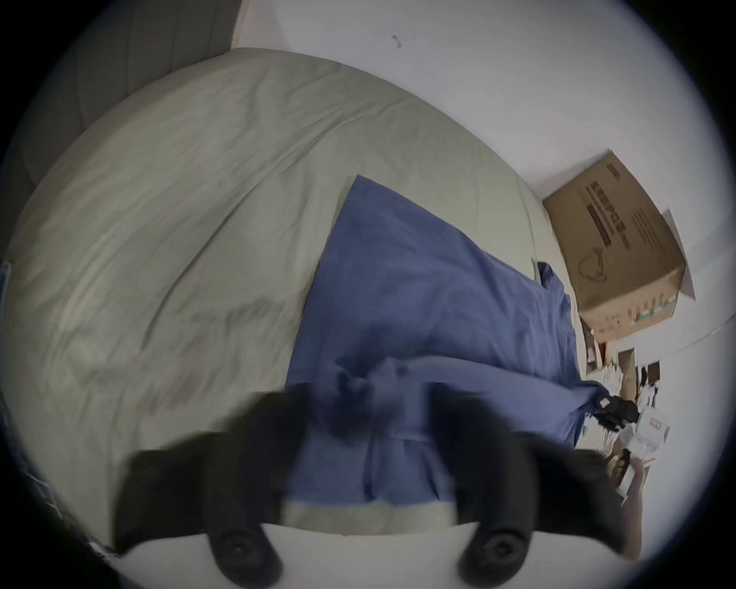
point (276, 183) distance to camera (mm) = 193
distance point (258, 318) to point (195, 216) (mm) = 116
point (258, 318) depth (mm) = 148
